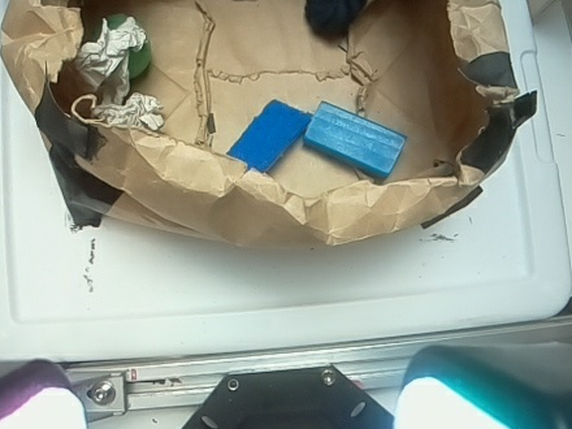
The overall length of the blue block at (x=350, y=138) works out to 0.06 metres.
The blue block at (x=350, y=138) has a depth from the camera of 0.28 metres.
To grasp the blue block at (x=350, y=138), the gripper must open about 0.03 metres.
